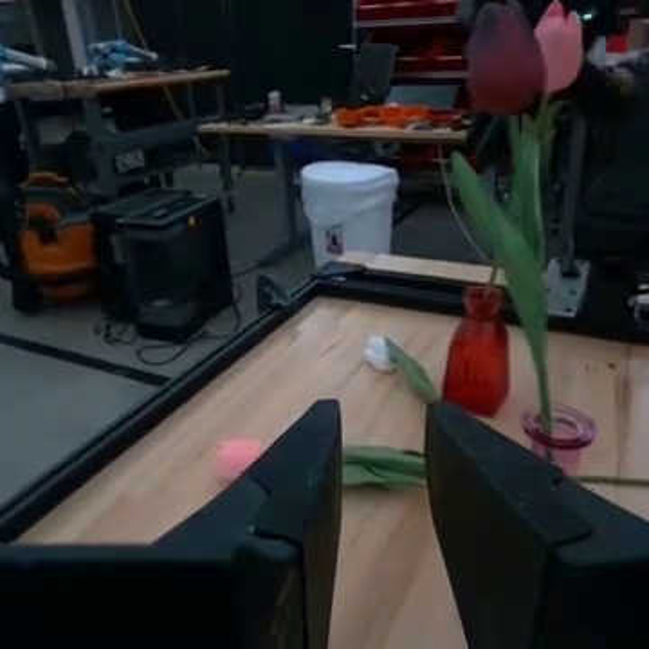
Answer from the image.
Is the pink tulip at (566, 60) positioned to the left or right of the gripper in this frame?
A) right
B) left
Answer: A
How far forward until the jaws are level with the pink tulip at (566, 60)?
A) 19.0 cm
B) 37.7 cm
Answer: B
